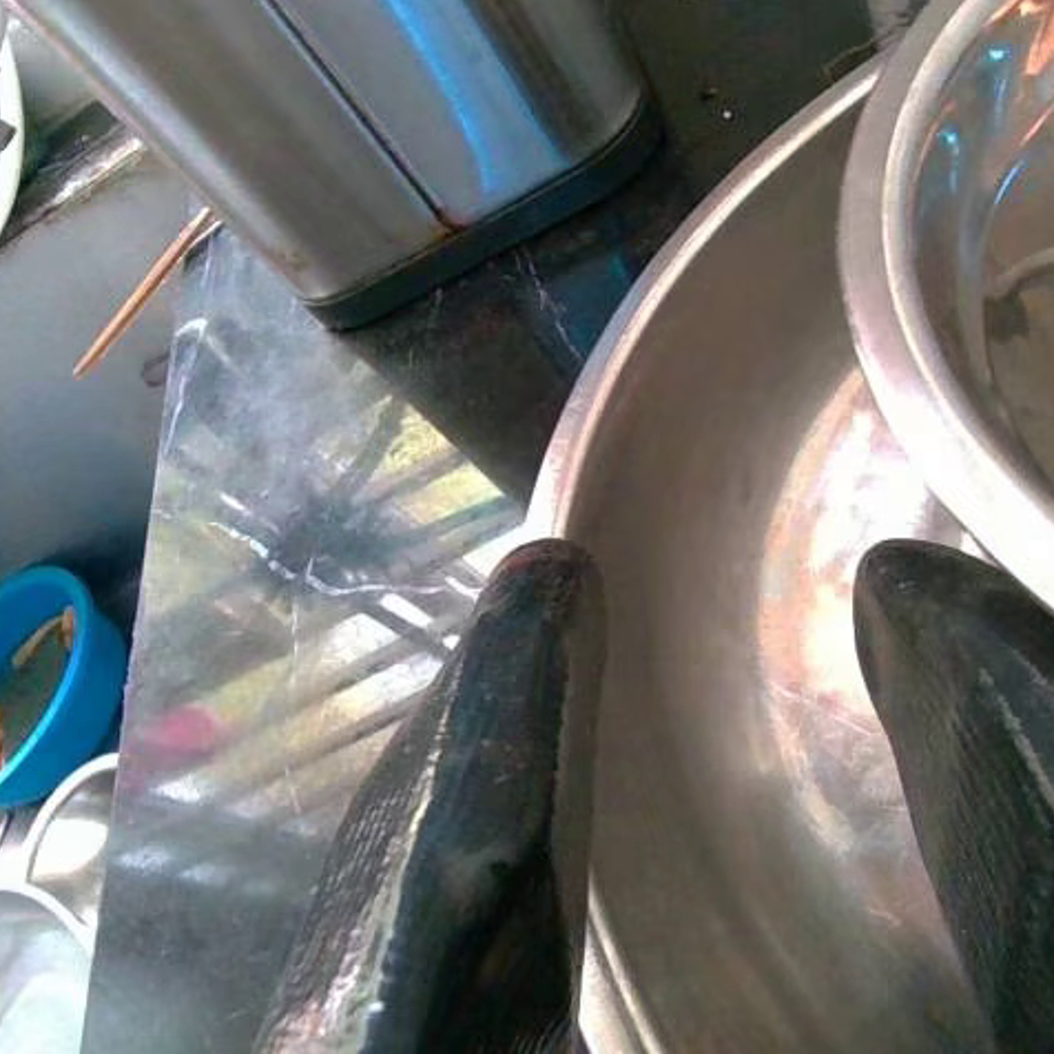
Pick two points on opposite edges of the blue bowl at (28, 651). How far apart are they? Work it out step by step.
True size ≈ 14.7 cm
Edges: (28, 570), (28, 800)
Apparent size = 800 − 570 = 230 px
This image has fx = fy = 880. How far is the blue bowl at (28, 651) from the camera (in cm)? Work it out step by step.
Depth = focal length × true size ÷ apparent size = 880 × 14.7 ÷ 230 = 56.2 cm
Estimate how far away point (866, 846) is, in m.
0.12
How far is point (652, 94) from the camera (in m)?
0.22
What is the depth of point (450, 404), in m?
0.22
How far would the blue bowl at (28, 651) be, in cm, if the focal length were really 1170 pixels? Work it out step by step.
Depth = focal length × true size ÷ apparent size = 1170 × 14.7 ÷ 230 = 74.8 cm
